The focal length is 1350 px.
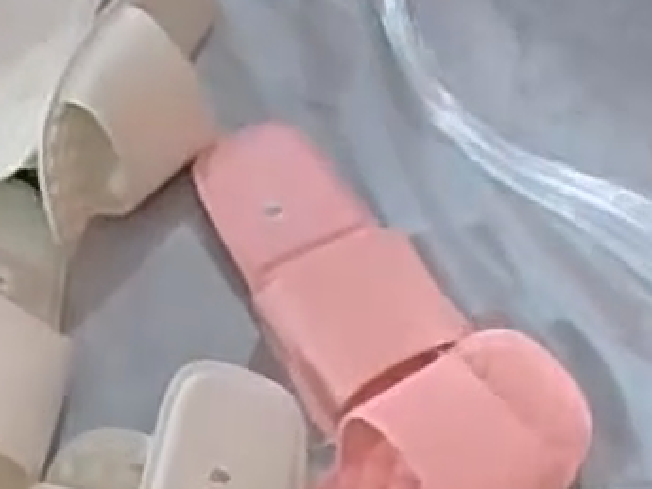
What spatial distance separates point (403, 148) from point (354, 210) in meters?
0.072

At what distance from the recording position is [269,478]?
0.651 metres

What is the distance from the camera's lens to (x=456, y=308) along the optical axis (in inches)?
28.94

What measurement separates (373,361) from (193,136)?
180mm

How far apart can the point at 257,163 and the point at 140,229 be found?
0.078 metres

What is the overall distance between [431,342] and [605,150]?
0.193 m

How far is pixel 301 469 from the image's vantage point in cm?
66.1

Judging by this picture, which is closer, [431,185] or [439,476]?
[439,476]

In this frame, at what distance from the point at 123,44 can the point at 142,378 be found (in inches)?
7.18

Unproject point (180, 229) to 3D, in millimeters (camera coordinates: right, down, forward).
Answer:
(-83, -8, 783)

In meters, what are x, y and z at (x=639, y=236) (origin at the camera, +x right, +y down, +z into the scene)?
(0.183, -0.004, 0.778)

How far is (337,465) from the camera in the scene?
0.672 metres

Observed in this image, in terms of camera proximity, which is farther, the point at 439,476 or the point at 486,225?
the point at 486,225

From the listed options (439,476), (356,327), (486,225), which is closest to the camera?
(439,476)

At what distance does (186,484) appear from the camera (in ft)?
2.070

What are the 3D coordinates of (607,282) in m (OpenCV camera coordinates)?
(0.160, 0.021, 0.758)

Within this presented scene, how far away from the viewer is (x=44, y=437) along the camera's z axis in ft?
2.247

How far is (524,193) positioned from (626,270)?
0.084 metres

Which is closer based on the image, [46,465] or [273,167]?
[46,465]

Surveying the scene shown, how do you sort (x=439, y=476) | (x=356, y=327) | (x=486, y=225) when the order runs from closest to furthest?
(x=439, y=476)
(x=356, y=327)
(x=486, y=225)

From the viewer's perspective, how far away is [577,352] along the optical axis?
73.3cm

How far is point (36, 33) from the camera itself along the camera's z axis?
0.818 meters

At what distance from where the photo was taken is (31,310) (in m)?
0.723
